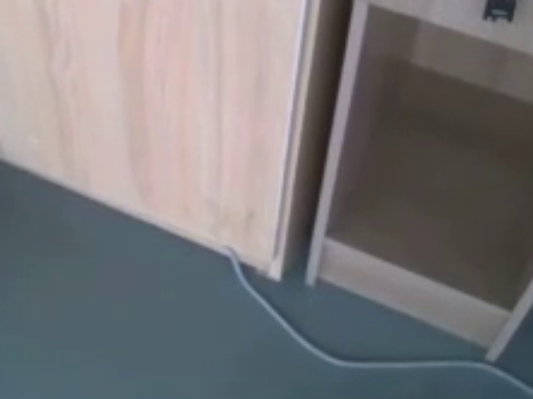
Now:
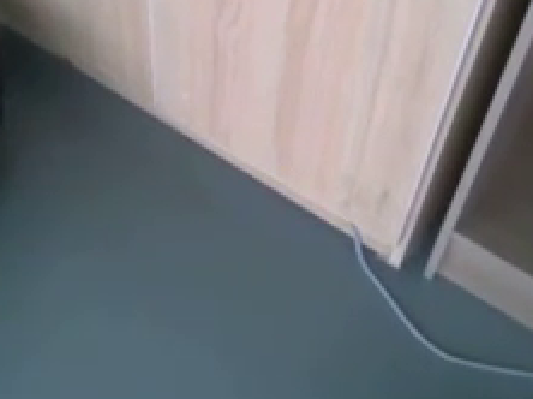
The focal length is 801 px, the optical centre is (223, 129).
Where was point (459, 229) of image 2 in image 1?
[331, 235]
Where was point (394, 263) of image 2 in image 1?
[275, 276]
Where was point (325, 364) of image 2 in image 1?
[218, 394]
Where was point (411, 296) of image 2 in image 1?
[296, 307]
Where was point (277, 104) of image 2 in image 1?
[127, 138]
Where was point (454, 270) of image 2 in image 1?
[334, 273]
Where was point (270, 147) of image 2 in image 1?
[129, 181]
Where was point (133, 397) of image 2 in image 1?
out of view
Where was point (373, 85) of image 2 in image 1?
[216, 109]
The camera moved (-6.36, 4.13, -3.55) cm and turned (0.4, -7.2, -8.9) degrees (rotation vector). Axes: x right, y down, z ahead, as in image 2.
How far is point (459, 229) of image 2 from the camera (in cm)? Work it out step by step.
In image 1: (331, 235)
Lens distortion: small
Without the rotation = (331, 235) rotated by (-0.4, 7.2, 8.9) degrees = (417, 267)
Parallax in x = 417 − 459 = -42 px
Pixels from centre = 417 − 223 = 194 px
Depth = (focal length × move right − pixels from centre × move ahead) / parallax = (801 × (-6.36) − 194 × (-3.55)) / (-42) = (-5094.36 − (-688.7)) / (-42) = -4405.66 / (-42) = 104.9 cm
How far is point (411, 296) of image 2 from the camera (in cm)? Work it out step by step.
In image 1: (296, 307)
Lens distortion: small
Without the rotation = (296, 307) rotated by (-0.4, 7.2, 8.9) degrees = (369, 333)
Parallax in x = 369 − 411 = -42 px
Pixels from centre = 369 − 223 = 146 px
Depth = (focal length × move right − pixels from centre × move ahead) / parallax = (801 × (-6.36) − 146 × (-3.55)) / (-42) = (-5094.36 − (-518.3)) / (-42) = -4576.06 / (-42) = 109.0 cm
